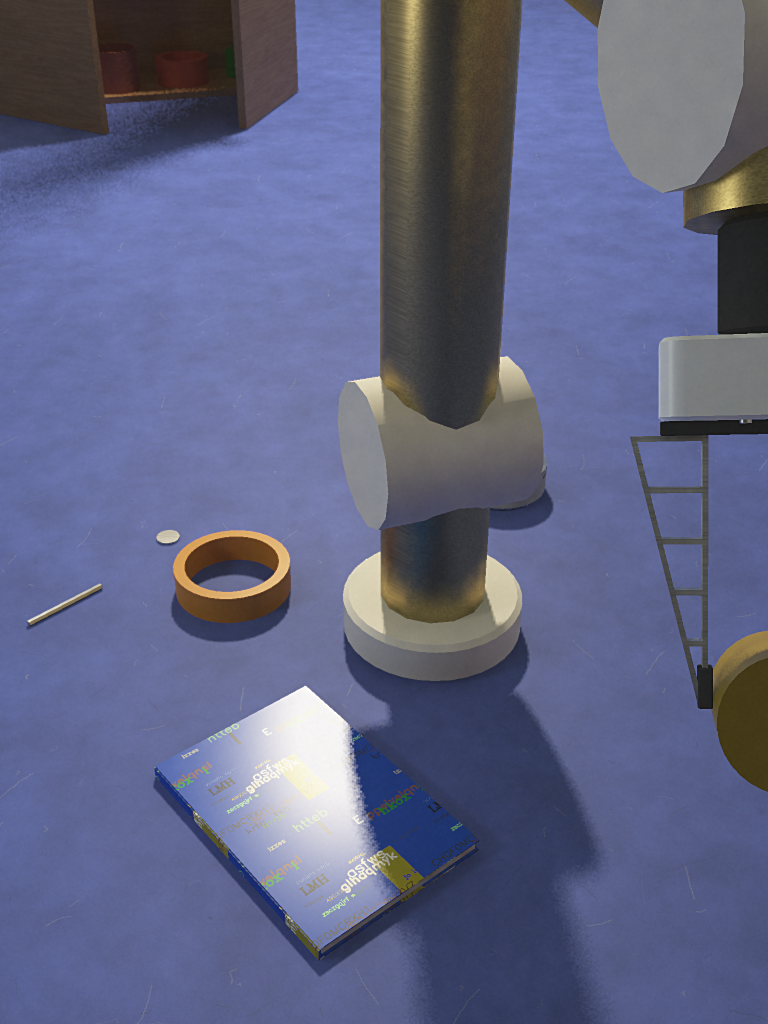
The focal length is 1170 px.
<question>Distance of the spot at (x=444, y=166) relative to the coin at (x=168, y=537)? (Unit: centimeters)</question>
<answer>About 45.9 centimeters.</answer>
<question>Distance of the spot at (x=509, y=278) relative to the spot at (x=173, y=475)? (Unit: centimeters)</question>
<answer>About 60.0 centimeters.</answer>
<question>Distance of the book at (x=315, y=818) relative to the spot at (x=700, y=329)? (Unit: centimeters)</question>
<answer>About 86.0 centimeters.</answer>
